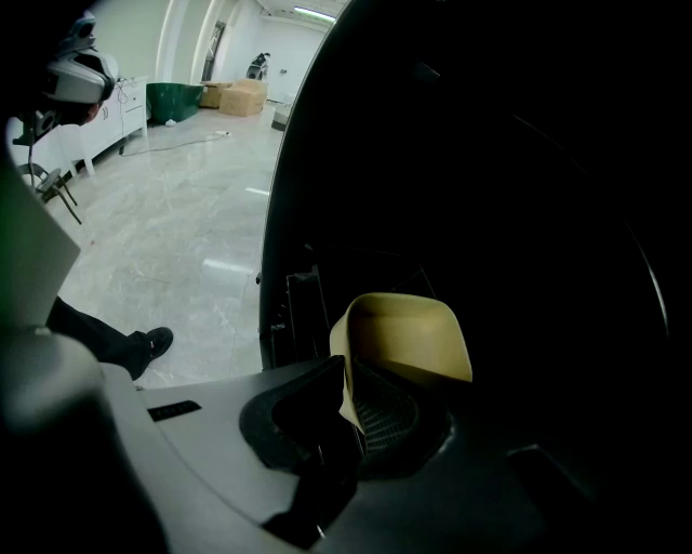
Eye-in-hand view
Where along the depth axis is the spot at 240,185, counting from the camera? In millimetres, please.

1081 mm, roughly.

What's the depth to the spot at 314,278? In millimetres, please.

Roughly 247 mm.

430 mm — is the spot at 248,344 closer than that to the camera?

No.

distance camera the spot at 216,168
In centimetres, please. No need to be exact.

Roughly 106 cm.

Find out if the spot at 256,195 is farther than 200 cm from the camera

No.

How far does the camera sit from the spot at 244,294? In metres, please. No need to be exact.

0.74 m or so.

